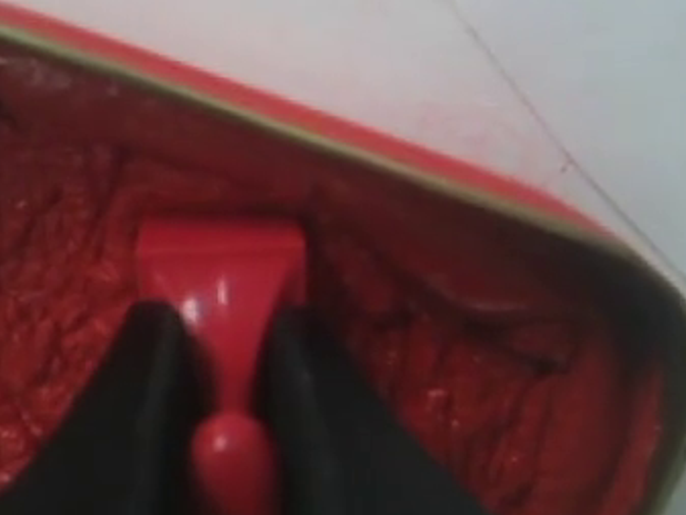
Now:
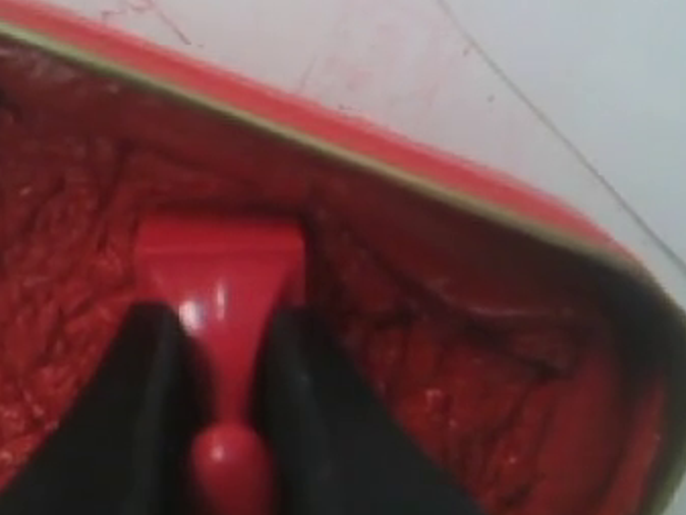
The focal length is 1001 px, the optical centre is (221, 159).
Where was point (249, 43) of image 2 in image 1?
[300, 94]
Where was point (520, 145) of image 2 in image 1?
[636, 223]
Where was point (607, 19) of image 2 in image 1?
out of view
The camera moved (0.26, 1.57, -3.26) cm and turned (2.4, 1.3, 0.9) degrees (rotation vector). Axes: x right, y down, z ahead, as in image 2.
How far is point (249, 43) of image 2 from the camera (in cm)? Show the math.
Match in image 1: (300, 94)
Lens distortion: small
Without the rotation = (300, 94) rotated by (-2.4, -1.3, -0.9) degrees = (276, 135)
Shift in y = 135 - 43 = 92 px
Pixels from centre = 135 - 159 = -24 px
Depth = (focal length * move down - pixels from centre * move ahead) / shift = (1001 * 1.57 - (-24) * (-3.26)) / 92 = (1571.57 - 78.24) / 92 = 1493.33 / 92 = 16.2 cm
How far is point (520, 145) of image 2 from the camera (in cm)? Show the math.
Match in image 1: (636, 223)
Lens distortion: small
Without the rotation = (636, 223) rotated by (-2.4, -1.3, -0.9) degrees = (612, 258)
Shift in y = 258 - 145 = 113 px
Pixels from centre = 258 - 159 = 99 px
Depth = (focal length * move down - pixels from centre * move ahead) / shift = (1001 * 1.57 - 99 * (-3.26)) / 113 = (1571.57 - (-322.74)) / 113 = 1894.31 / 113 = 16.8 cm
